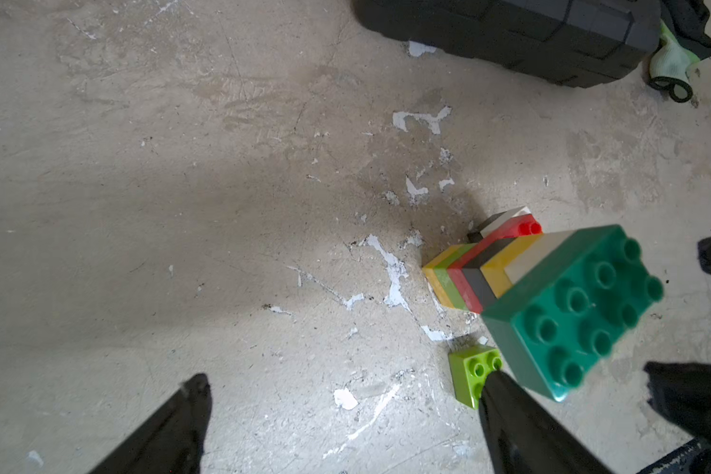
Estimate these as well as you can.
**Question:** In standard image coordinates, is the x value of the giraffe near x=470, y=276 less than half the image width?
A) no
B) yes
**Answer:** A

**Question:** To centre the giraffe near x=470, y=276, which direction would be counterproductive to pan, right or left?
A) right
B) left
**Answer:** B

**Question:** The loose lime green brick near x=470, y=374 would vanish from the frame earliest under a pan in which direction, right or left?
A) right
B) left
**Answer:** B

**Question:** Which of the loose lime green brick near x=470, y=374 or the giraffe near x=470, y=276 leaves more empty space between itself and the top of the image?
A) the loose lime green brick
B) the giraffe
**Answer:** A

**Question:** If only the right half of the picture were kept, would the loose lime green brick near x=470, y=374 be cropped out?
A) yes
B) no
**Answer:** B

